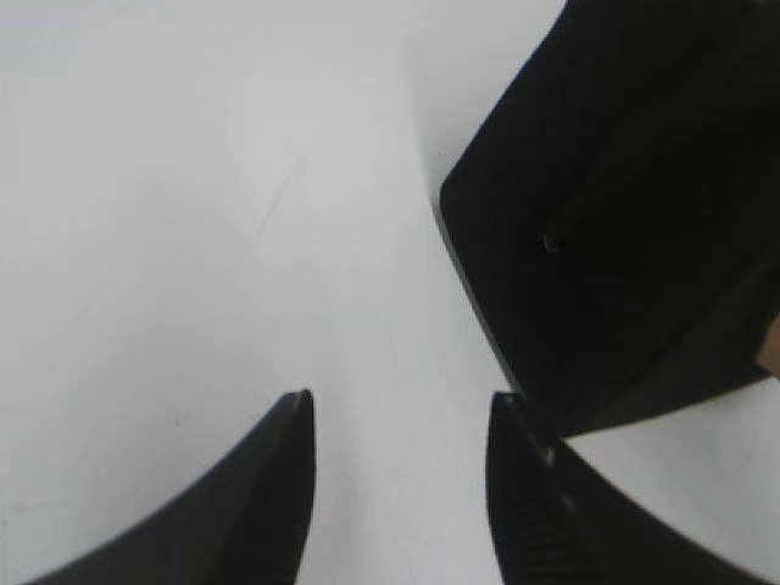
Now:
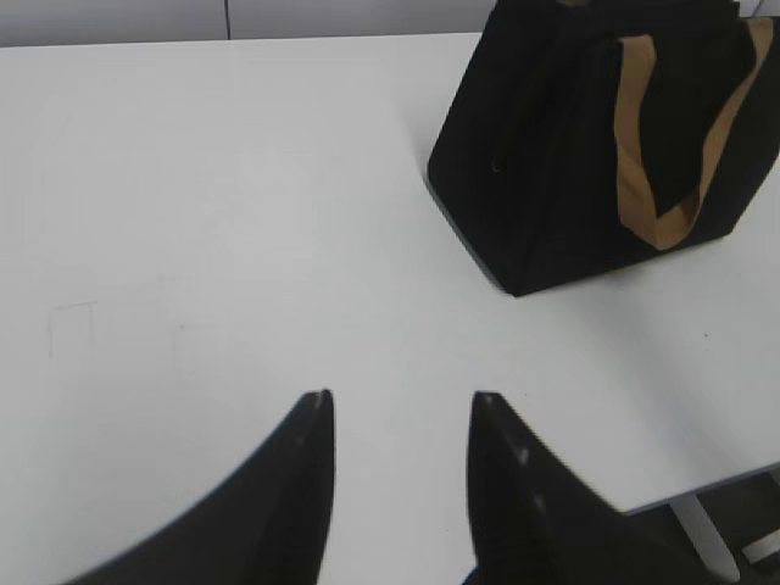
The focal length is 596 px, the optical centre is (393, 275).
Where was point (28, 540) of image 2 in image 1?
out of view
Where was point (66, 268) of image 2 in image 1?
out of view
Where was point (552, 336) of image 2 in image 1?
hidden
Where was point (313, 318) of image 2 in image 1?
hidden
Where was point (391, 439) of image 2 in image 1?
out of view
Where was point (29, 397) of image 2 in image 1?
out of view
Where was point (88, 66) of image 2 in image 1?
out of view
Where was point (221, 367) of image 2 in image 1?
out of view
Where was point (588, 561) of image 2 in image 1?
on the gripper
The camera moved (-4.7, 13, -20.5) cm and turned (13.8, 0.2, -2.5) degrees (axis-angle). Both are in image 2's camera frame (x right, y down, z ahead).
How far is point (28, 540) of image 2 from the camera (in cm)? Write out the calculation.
In image 1: out of view, so can't triangulate
Estimated depth ≈ 30.5 cm
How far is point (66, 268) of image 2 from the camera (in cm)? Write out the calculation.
In image 1: out of view, so can't triangulate
Estimated depth ≈ 42.6 cm
